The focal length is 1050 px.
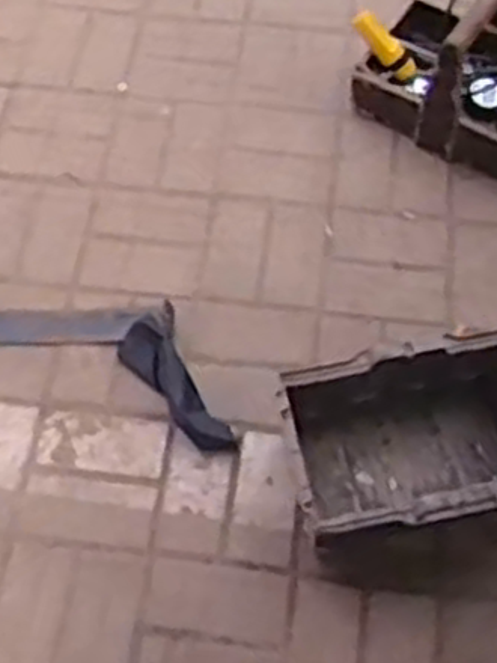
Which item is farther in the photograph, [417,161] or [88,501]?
[417,161]

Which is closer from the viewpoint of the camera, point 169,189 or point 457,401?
point 457,401

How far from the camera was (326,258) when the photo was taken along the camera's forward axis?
167.7 centimetres

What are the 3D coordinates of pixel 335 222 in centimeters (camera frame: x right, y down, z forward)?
(14.0, -17.7, 170.2)

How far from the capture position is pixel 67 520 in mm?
1497

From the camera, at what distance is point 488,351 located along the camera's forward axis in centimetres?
142.4

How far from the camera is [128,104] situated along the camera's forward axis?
179.8 centimetres

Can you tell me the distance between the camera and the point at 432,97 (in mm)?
1671

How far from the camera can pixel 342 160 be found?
1733 mm

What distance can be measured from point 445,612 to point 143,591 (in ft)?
1.308

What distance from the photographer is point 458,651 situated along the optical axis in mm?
1420

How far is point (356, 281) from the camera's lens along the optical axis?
165.5cm

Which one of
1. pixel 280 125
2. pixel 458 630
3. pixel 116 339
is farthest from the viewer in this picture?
pixel 280 125

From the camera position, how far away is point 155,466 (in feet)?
4.985

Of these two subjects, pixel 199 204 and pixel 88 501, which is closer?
pixel 88 501

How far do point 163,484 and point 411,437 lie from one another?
0.357m

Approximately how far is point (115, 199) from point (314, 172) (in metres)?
0.331

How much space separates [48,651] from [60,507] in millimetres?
187

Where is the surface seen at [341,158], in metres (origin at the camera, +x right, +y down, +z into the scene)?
(0.154, -0.287, 1.736)

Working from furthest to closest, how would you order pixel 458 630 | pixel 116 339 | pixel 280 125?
pixel 280 125 → pixel 116 339 → pixel 458 630

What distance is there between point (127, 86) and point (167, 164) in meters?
0.180

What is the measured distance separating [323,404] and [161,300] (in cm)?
28.8

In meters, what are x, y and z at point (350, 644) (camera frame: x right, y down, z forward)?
(0.132, 0.401, 1.423)
